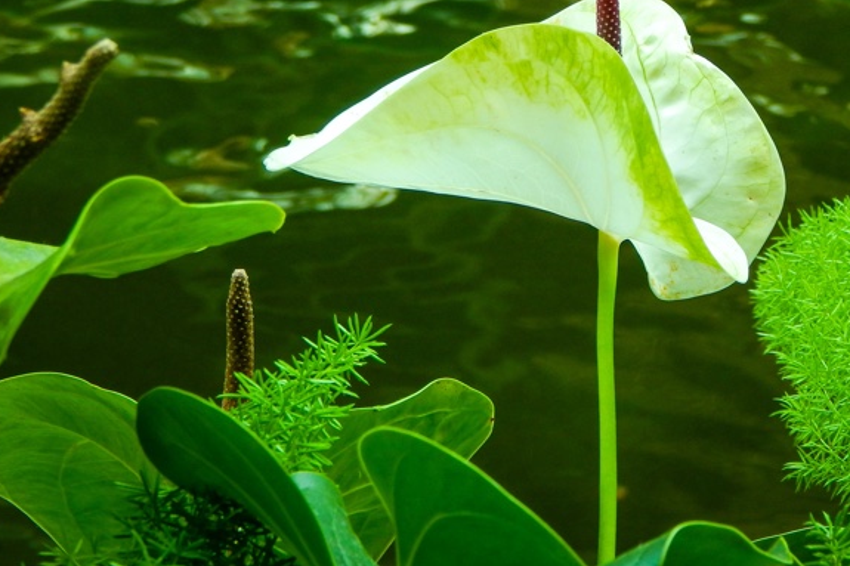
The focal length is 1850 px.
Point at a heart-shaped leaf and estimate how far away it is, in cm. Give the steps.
Pixel: (417, 416)
Endpoints: (343, 501), (470, 387)
Apparent size = √((470 - 343)² + (501 - 387)²) = 171 px
Physical size ≈ 5.0 cm
Distance from the camera = focal length × physical size / apparent size = 1850 × 5.0 / 171 = 54.1 cm
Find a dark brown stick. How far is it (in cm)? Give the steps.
Pixel: (237, 336)
Endpoints: (229, 410), (241, 269)
Apparent size = √((241 - 229)² + (410 - 269)²) = 142 px
Physical size ≈ 3.9 cm
Distance from the camera = focal length × physical size / apparent size = 1850 × 3.9 / 142 = 50.8 cm
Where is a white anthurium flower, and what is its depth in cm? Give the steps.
Pixel: (575, 139)
Endpoints: (274, 152), (779, 170)
Apparent size = √((779 - 274)² + (170 - 152)²) = 505 px
Physical size ≈ 13.1 cm
Distance from the camera = focal length × physical size / apparent size = 1850 × 13.1 / 505 = 48.0 cm
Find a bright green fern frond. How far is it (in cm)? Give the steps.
Pixel: (308, 395)
Endpoints: (266, 444), (370, 319)
Apparent size = √((370 - 266)² + (444 - 319)²) = 163 px
Physical size ≈ 4.4 cm
Distance from the camera = focal length × physical size / apparent size = 1850 × 4.4 / 163 = 49.9 cm
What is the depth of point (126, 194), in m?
0.44
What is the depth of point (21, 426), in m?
0.51
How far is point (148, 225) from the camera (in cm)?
45.9
